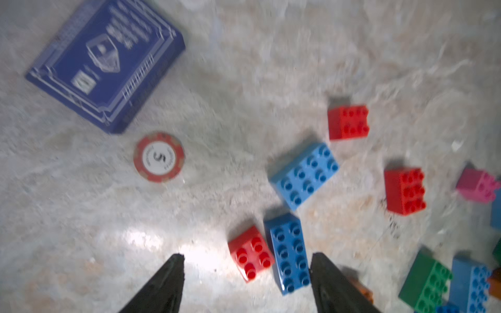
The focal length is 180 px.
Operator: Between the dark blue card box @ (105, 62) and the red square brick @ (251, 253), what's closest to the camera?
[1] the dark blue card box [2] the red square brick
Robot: [1]
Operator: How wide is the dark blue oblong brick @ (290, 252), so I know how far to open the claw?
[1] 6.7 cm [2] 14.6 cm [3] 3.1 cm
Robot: [3]
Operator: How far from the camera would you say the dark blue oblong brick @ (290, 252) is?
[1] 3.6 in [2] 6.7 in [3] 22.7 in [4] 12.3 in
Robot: [2]
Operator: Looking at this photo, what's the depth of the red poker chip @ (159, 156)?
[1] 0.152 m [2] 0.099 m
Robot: [1]
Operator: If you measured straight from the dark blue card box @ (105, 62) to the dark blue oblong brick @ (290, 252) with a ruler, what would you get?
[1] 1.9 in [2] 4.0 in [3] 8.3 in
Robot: [3]
